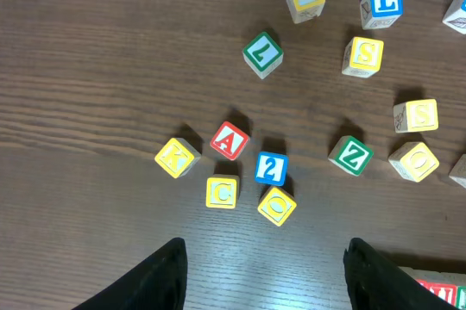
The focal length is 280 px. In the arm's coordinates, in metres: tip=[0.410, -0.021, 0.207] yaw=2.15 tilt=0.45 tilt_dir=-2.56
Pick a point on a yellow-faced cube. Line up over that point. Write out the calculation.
Yellow-faced cube: pixel (277, 203)
Where the gripper would land: (262, 184)
Error right in the picture ≈ 0.015 m
Error up in the picture ≈ -0.016 m
Picture right, in the arm's axes = (cos(yaw), sin(yaw)) = (cos(2.15), sin(2.15)) = (-0.547, 0.837)
Picture up, in the arm's axes = (-sin(yaw), cos(yaw)) = (-0.837, -0.547)
Move = error right * picture right + error up * picture up = 0.015 * (-0.547, 0.837) + (-0.016) * (-0.837, -0.547) = (0.005, 0.021) m
New position = tip + move = (0.410, -0.021) + (0.005, 0.021) = (0.415, 0.000) m
Length of the move = sqrt(0.005^2 + 0.021^2) = 0.022 m
Lined up before moving (within 0.02 m)? 0.022 >= 0.02, so no
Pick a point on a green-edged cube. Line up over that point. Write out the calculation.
Green-edged cube: pixel (350, 155)
Where the gripper would land: (262, 184)
Error right in the picture ≈ 0.086 m
Error up in the picture ≈ 0.033 m
Picture right, in the arm's axes = (cos(yaw), sin(yaw)) = (cos(2.15), sin(2.15)) = (-0.547, 0.837)
Picture up, in the arm's axes = (-sin(yaw), cos(yaw)) = (-0.837, -0.547)
Move = error right * picture right + error up * picture up = 0.086 * (-0.547, 0.837) + 0.033 * (-0.837, -0.547) = (-0.075, 0.054) m
New position = tip + move = (0.410, -0.021) + (-0.075, 0.054) = (0.335, 0.033) m
Length of the move = sqrt((-0.075)^2 + 0.054^2) = 0.092 m
Lined up before moving (within 0.02 m)? 0.092 >= 0.02, so no
